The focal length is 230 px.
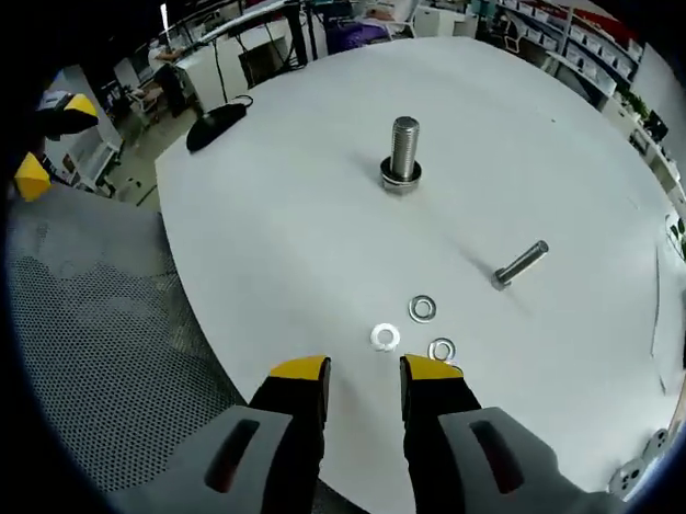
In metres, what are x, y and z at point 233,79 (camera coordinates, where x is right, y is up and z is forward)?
(-0.885, 1.383, 1.261)

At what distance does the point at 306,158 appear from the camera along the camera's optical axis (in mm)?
226

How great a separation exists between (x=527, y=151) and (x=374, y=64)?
0.334 meters

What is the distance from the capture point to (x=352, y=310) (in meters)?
0.156

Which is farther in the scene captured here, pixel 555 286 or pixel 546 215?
pixel 546 215

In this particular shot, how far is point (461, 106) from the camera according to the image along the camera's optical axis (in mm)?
248

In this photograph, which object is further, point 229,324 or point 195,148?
point 195,148

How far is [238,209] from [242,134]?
14.5cm

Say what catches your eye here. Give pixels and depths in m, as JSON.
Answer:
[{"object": "white round table", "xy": [319, 235], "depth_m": 0.184}, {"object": "upright threaded stud", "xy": [403, 150], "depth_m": 0.154}, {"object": "black mouse", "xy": [215, 123], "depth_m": 0.277}]

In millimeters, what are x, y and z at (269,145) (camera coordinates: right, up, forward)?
(-91, 135, 247)

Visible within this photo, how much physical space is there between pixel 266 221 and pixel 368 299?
0.112 m

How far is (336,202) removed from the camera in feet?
0.643

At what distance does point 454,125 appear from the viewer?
22.8 cm

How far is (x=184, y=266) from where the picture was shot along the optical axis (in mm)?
192

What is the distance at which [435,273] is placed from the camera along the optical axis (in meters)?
0.159

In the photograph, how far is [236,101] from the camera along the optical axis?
0.335 meters

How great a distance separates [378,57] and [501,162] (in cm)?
38.0

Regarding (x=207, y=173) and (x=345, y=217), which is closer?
(x=345, y=217)
